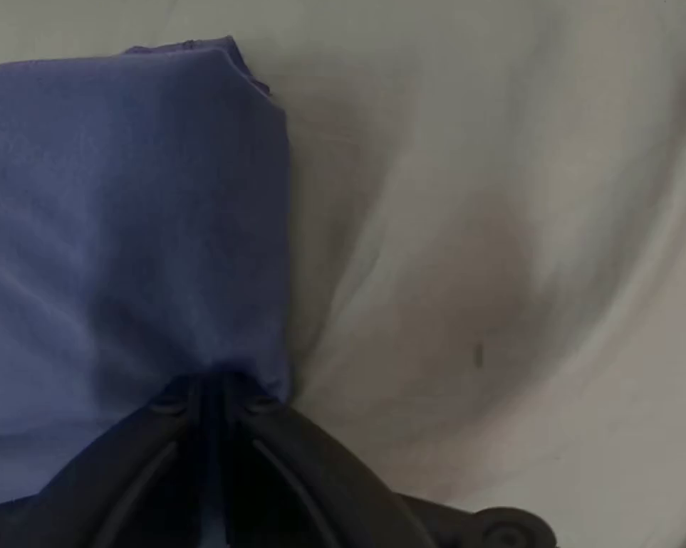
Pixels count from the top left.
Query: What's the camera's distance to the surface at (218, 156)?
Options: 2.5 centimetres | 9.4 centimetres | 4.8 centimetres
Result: 9.4 centimetres
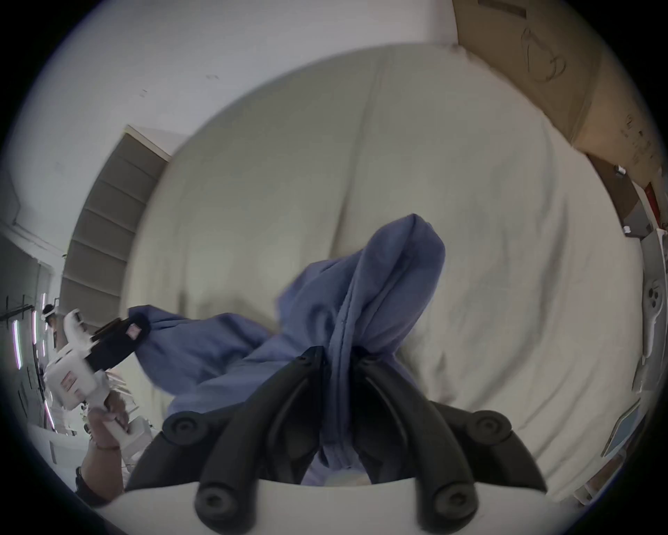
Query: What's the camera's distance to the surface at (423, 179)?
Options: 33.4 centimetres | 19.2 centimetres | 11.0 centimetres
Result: 19.2 centimetres
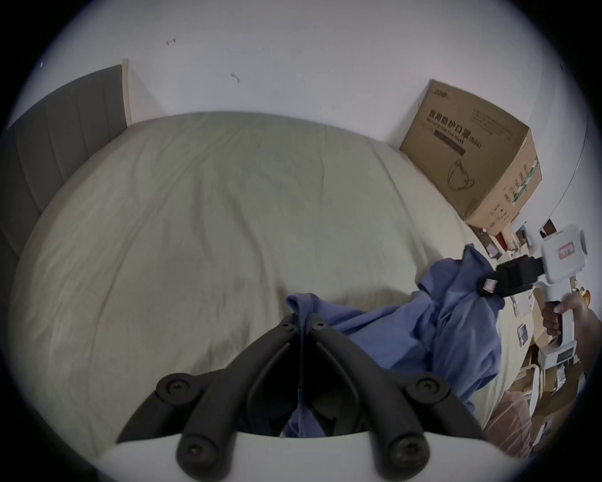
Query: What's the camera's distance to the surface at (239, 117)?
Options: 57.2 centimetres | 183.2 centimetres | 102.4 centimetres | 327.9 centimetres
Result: 57.2 centimetres
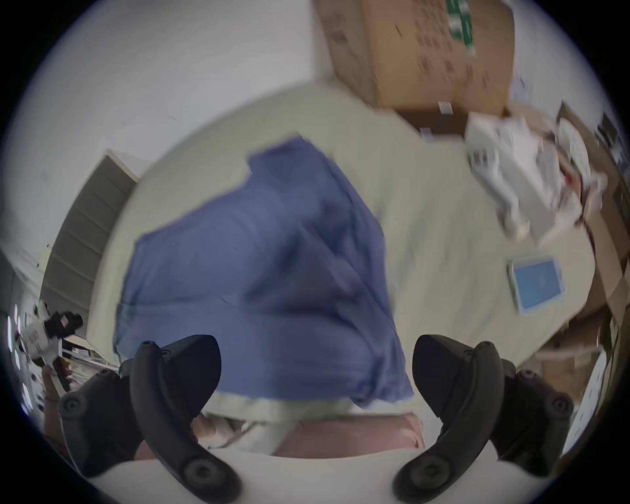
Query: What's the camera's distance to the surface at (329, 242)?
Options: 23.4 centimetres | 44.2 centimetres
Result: 23.4 centimetres
